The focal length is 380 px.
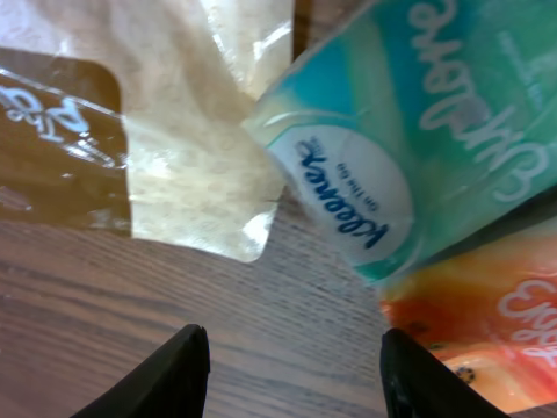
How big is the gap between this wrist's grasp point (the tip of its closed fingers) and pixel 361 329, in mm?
44

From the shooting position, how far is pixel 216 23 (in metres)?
0.089

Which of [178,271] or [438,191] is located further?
[178,271]

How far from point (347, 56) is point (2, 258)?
17.4cm

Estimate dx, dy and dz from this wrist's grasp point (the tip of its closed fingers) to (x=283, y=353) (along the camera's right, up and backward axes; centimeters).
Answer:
(-0.2, -2.2, -5.1)

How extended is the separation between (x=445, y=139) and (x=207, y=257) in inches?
3.68

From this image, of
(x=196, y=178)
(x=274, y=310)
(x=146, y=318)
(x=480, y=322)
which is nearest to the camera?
(x=480, y=322)

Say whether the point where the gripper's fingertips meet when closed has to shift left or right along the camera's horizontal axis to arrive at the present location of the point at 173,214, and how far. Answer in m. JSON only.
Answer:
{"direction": "left", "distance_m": 0.037}

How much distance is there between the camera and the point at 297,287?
0.131 meters

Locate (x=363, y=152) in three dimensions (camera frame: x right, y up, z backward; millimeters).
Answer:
(17, 11, -73)

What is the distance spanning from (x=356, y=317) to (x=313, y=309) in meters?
0.015

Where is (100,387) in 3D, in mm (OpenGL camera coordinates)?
(-88, -88, -190)

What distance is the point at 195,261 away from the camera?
139 millimetres

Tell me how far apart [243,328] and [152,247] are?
46 mm

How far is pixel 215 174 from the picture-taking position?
10.5 cm

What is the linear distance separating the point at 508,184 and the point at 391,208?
0.023 metres

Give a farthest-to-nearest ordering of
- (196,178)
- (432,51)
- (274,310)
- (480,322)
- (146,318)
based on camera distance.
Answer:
(146,318)
(274,310)
(196,178)
(480,322)
(432,51)

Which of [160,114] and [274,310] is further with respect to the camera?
[274,310]

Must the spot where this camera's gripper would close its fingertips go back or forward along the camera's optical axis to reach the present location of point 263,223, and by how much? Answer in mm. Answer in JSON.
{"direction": "forward", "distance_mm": 28}

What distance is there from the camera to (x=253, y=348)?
5.89 inches

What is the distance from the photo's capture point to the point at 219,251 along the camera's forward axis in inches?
5.15

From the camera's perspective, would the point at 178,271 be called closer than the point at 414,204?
No

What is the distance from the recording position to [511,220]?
79mm

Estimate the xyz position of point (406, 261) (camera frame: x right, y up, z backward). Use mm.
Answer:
(29, -12, -83)

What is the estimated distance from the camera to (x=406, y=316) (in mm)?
91

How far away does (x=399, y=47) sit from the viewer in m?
0.066

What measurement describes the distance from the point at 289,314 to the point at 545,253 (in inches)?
3.39
